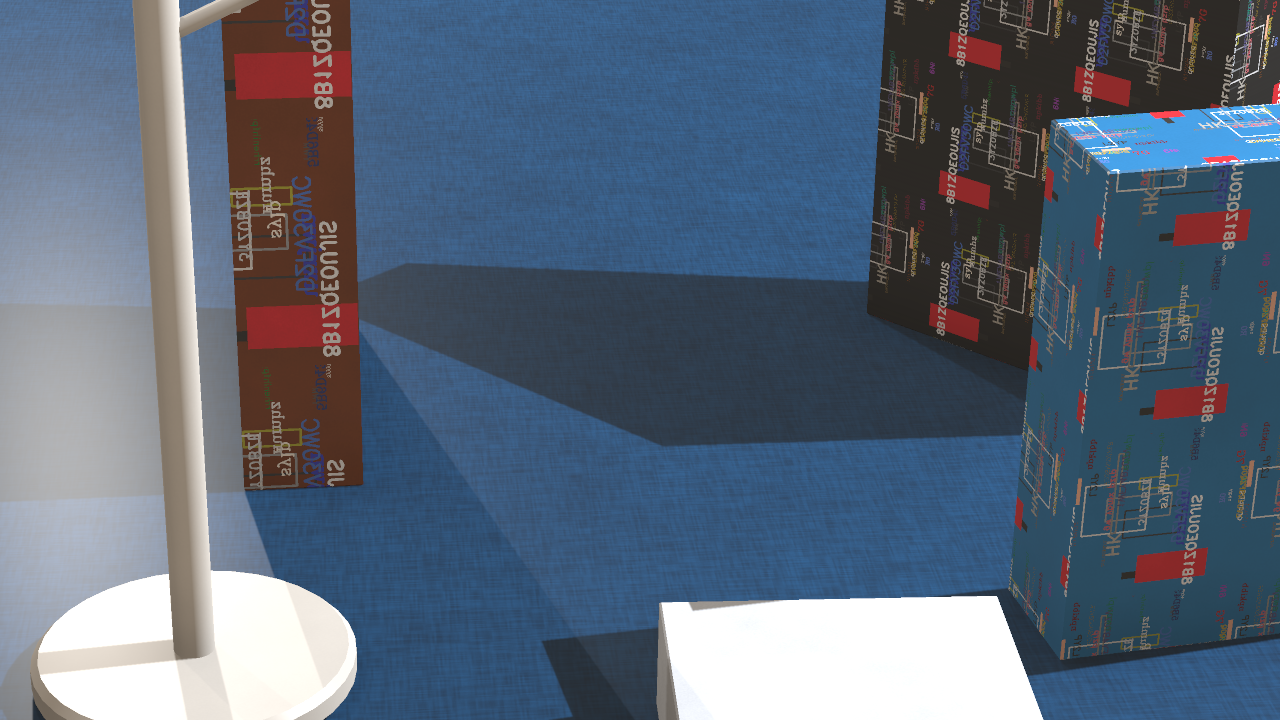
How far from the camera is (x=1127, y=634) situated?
1.113 meters

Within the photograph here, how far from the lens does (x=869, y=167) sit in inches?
63.40

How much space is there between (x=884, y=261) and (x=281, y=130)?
374mm

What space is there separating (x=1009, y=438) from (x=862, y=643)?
0.288 meters

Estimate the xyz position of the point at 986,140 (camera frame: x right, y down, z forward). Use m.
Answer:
(0.171, -0.108, 1.331)

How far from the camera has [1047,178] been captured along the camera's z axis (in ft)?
3.535

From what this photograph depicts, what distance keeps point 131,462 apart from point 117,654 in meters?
0.193

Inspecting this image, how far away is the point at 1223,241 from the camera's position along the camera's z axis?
1043 mm

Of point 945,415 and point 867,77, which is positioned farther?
point 867,77

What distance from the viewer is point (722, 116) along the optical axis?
168.4cm

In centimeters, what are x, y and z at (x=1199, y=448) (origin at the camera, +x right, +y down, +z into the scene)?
(22.5, 3.6, 108.2)

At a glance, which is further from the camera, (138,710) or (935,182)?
(935,182)

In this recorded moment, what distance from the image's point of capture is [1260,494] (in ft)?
3.607

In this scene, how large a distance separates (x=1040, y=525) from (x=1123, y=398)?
0.081 metres

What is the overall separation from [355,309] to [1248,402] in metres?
0.391

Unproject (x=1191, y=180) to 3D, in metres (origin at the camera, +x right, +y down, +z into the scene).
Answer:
(0.210, -0.068, 1.028)

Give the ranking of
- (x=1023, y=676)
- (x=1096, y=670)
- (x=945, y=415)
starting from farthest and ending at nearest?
(x=945, y=415), (x=1096, y=670), (x=1023, y=676)

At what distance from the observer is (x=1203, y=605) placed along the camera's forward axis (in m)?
1.116

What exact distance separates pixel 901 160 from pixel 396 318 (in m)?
0.274

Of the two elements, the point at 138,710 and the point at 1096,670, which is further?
the point at 1096,670

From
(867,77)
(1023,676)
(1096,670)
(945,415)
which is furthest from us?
(867,77)

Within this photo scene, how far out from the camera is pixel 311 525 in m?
1.201

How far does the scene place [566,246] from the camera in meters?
1.493
